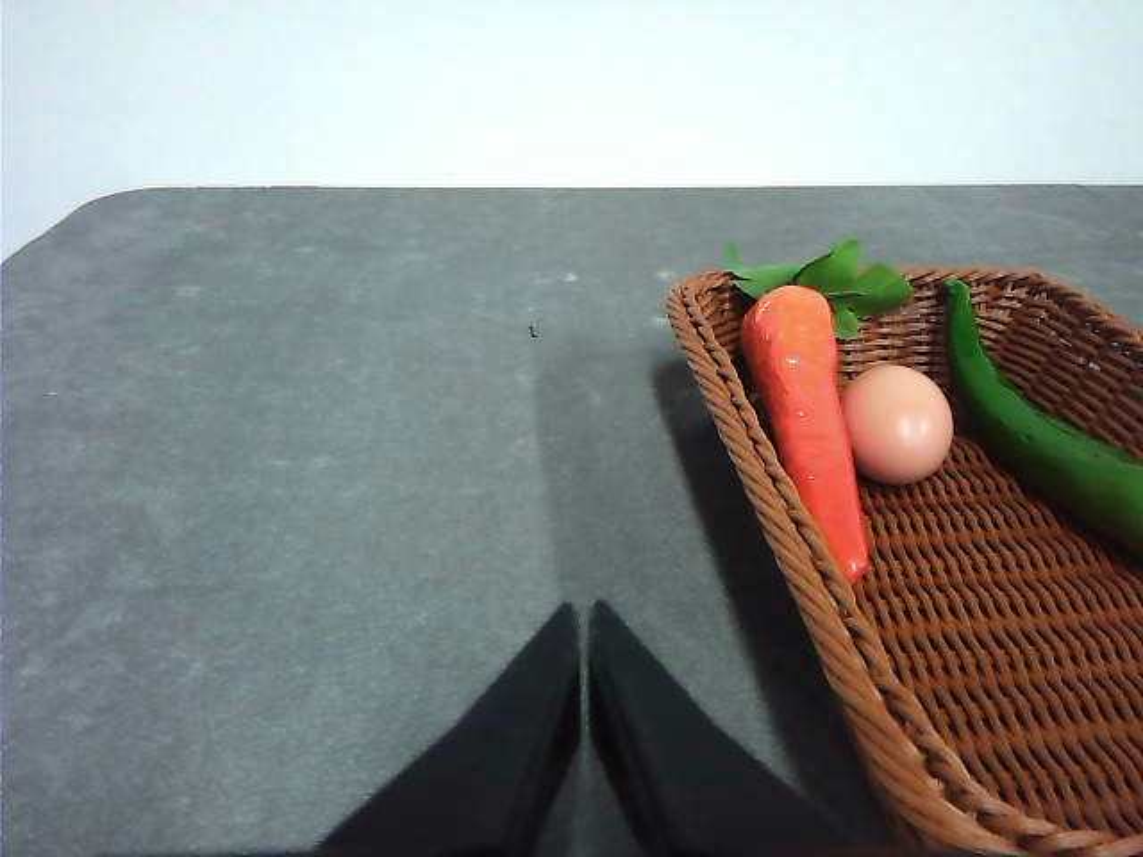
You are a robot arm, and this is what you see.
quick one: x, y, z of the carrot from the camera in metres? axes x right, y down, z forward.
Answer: [0.084, -0.042, 0.336]
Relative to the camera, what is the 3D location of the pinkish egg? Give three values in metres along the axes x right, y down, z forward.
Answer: [0.122, -0.004, 0.316]
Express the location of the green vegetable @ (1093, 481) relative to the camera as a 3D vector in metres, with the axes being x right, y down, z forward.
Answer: [0.187, 0.019, 0.299]
